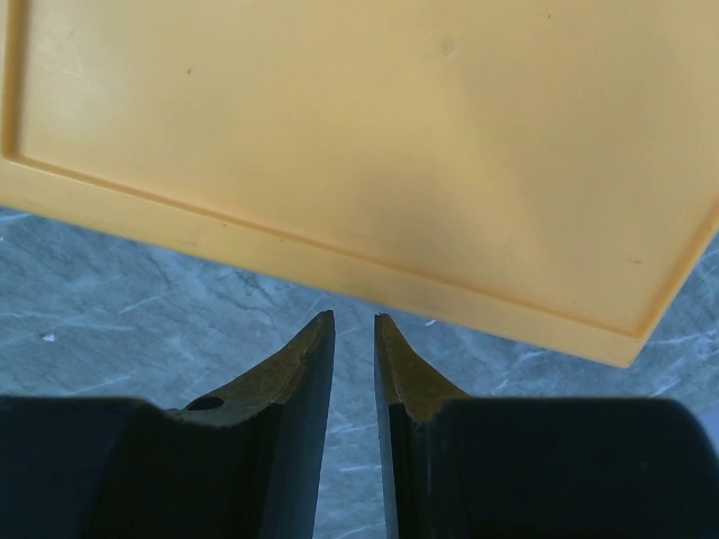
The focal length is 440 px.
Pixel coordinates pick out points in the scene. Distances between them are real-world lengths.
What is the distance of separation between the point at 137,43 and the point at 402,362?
0.104m

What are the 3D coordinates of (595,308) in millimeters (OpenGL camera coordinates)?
(85, -15, -165)

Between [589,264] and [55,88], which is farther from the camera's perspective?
[589,264]

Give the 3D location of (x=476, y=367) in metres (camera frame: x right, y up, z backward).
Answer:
(0.086, -0.080, -0.352)

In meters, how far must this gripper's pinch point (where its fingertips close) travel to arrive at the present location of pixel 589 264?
0.087

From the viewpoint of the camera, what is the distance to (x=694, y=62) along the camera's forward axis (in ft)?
0.434

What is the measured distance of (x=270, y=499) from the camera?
0.063 m

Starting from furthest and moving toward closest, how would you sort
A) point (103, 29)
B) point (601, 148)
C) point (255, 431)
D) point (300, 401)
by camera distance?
point (601, 148), point (103, 29), point (300, 401), point (255, 431)

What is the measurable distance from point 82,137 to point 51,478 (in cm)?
11.6

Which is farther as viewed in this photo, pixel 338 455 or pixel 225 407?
pixel 338 455

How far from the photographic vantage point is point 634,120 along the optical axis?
5.42 inches

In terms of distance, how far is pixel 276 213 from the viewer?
135 mm

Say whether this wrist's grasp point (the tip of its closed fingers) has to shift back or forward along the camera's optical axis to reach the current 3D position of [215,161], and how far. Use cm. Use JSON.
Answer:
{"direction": "back", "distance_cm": 2.3}

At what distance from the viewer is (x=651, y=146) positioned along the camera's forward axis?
0.142 m

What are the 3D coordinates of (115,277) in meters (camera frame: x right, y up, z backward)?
(-0.164, -0.007, -0.283)

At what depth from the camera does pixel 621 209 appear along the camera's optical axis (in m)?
0.150

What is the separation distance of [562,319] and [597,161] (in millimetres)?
57

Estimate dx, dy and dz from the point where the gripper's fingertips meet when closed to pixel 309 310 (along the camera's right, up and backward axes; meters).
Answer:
(-0.036, -0.012, -0.162)

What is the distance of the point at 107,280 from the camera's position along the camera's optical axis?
28.3 cm

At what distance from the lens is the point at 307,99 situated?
0.405 ft

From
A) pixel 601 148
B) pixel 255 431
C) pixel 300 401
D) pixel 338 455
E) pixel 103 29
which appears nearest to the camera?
pixel 255 431

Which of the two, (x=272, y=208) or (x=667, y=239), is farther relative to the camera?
(x=667, y=239)

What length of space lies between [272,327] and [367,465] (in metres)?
0.157

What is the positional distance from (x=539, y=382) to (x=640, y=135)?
272 millimetres

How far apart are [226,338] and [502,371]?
0.711ft

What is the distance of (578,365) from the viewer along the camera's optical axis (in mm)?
366

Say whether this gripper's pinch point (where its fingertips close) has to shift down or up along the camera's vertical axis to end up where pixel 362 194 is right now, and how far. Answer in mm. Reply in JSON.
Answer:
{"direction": "up", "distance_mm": 41}
